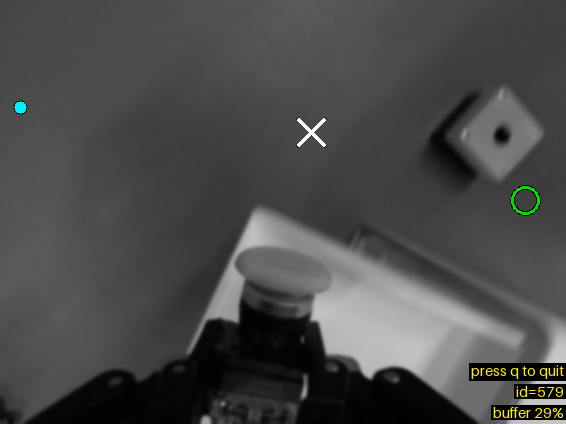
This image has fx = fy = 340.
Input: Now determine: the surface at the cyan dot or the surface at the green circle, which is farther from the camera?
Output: the surface at the green circle
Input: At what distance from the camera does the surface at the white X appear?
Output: approx. 415 mm
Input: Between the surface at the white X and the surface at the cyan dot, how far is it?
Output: approx. 328 mm
